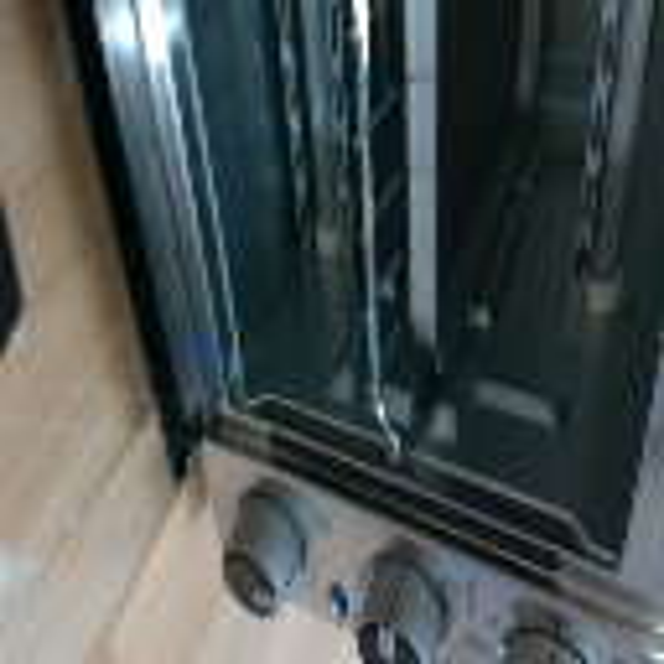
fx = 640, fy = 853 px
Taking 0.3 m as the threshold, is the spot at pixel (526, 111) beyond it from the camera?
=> yes
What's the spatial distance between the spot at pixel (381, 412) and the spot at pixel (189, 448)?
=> 0.087 m
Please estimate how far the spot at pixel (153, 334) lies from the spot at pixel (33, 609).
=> 0.087 m
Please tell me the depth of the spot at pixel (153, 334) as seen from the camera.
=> 0.257 m
